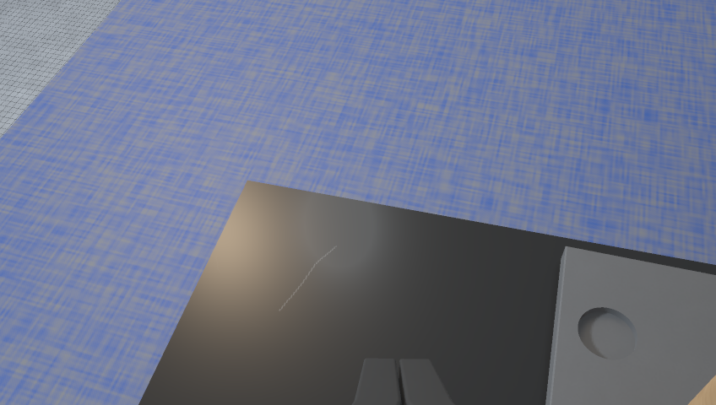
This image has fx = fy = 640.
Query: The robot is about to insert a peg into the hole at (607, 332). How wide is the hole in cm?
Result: 2
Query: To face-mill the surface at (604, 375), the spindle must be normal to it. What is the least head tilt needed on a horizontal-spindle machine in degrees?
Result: 90
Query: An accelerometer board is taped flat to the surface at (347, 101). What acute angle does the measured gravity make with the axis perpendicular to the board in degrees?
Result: 0
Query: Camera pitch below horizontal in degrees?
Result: 51
